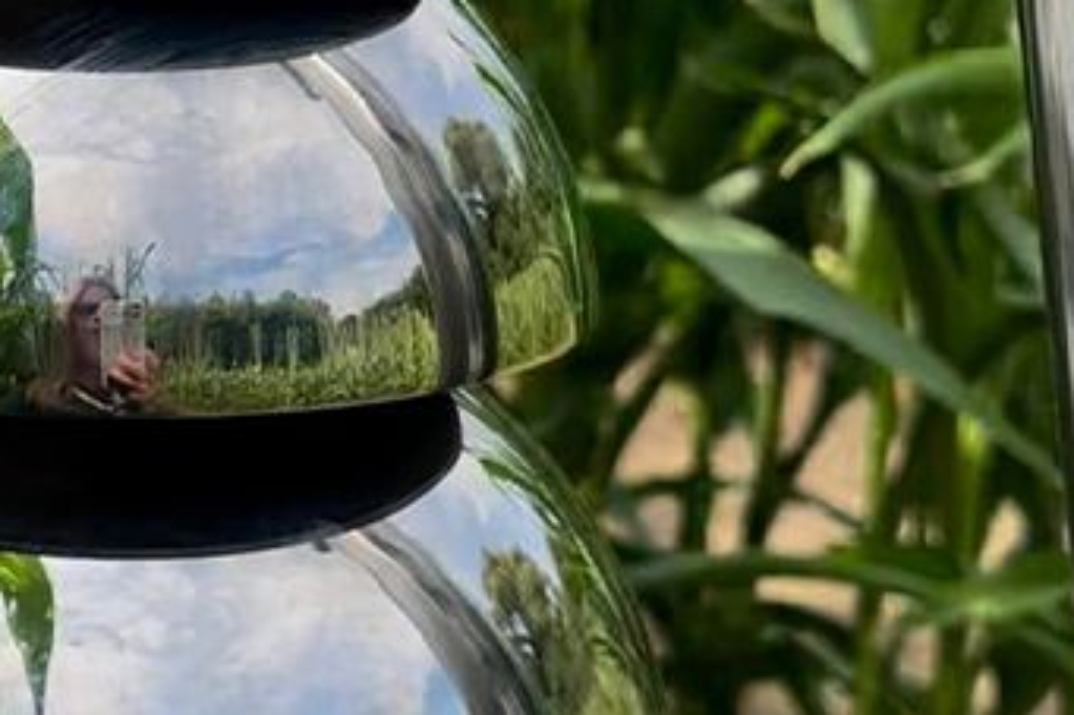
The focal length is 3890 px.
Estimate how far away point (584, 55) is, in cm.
194.7
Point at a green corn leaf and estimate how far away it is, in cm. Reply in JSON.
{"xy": [826, 313], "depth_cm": 144.9}
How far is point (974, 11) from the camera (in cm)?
183.6
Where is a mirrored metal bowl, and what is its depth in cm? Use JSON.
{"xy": [149, 675], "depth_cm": 79.0}
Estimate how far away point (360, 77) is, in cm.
82.9
